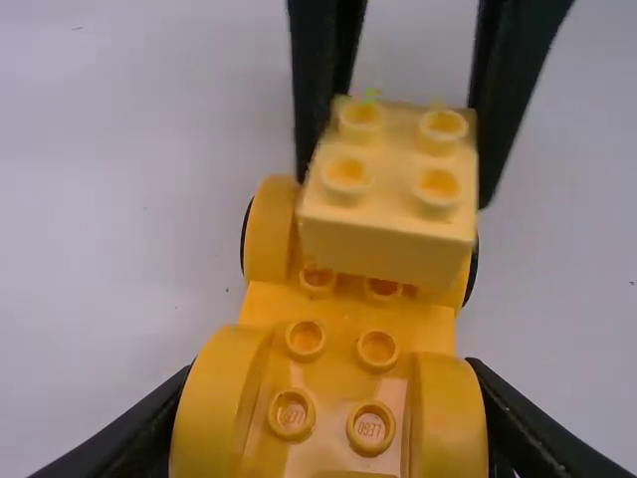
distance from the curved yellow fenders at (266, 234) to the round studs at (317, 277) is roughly 16 mm
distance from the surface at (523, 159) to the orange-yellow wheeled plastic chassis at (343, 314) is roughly 111 mm
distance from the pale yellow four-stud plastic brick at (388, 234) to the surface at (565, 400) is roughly 72 mm
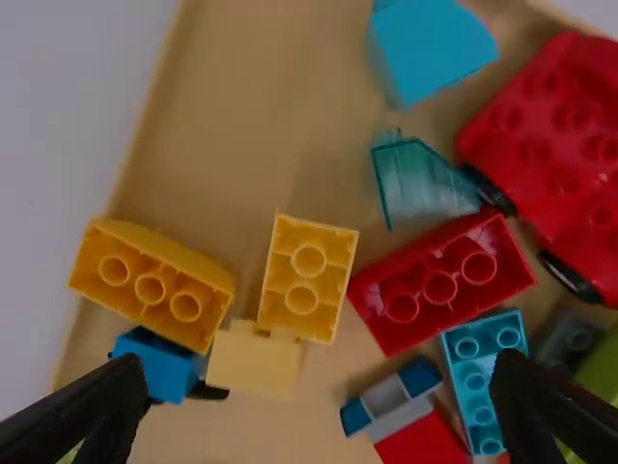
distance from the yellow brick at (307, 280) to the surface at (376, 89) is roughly 83 mm
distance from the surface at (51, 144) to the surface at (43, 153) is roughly 6 mm
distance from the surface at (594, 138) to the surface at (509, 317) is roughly 75 mm
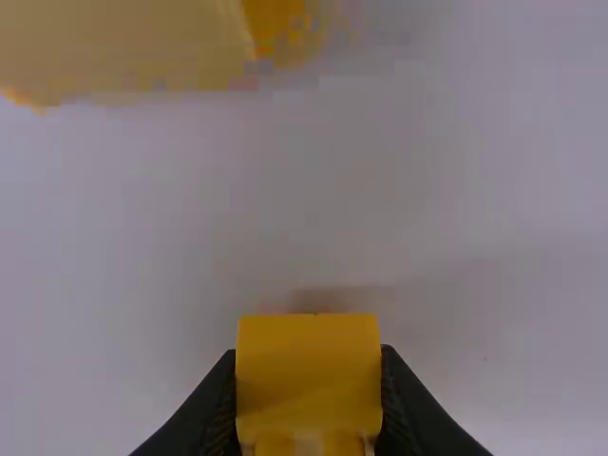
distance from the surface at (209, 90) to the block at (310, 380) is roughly 64 mm
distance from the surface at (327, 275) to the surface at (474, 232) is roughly 38 mm
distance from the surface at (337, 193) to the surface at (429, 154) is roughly 22 mm
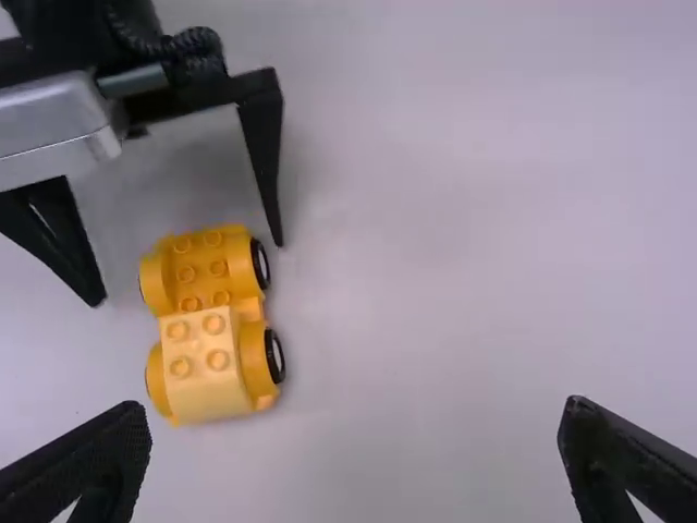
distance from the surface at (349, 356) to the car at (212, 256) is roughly 84 mm
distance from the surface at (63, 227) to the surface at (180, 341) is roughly 81 mm
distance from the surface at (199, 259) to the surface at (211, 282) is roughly 13 mm
